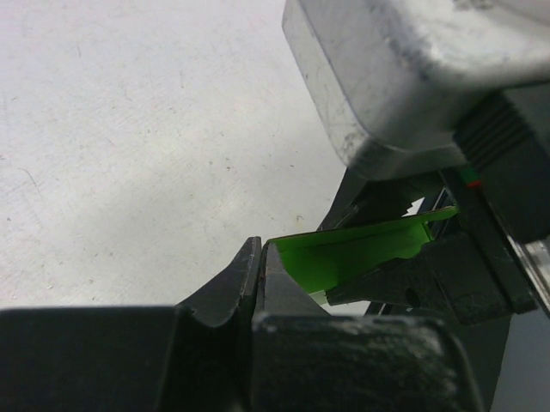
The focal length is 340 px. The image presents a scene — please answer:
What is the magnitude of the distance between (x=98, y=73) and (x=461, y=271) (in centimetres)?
35.6

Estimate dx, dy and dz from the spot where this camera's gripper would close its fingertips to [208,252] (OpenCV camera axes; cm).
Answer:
(-5.0, 1.9, 13.8)

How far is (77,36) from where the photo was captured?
33.2 centimetres

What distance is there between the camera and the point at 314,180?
0.366 m

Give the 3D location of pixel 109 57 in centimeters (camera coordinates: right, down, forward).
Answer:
(-16.5, -15.4, 33.6)

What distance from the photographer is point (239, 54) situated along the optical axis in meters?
0.409

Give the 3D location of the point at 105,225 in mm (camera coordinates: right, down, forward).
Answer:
(-132, 12, 265)

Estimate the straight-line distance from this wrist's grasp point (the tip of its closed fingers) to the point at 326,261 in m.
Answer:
0.039

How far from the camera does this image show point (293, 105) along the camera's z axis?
40.5 cm

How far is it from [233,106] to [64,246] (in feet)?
0.708

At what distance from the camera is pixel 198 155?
0.325 metres

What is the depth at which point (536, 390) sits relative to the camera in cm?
35.5

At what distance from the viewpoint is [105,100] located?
0.313 meters

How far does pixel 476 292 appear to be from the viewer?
79 millimetres

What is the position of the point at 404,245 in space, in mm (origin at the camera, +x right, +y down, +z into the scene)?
(76, 20, 194)

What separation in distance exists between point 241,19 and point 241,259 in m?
0.423

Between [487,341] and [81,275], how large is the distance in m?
0.397

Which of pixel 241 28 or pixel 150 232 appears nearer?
pixel 150 232

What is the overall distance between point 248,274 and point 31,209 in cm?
23.0

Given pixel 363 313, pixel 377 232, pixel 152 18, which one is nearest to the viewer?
pixel 377 232

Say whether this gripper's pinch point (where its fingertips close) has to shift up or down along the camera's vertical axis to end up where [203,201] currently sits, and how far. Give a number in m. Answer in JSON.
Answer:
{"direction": "up", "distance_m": 0.025}

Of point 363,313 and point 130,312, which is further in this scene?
point 363,313

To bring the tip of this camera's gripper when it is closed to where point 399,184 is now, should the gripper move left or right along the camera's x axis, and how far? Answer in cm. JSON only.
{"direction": "right", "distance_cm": 5.6}

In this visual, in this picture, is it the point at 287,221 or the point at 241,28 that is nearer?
the point at 287,221

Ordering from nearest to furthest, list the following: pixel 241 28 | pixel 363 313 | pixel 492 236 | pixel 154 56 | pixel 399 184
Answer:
pixel 492 236 < pixel 399 184 < pixel 363 313 < pixel 154 56 < pixel 241 28

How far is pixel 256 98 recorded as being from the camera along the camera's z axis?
1.271 feet

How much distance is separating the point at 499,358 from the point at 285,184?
292mm
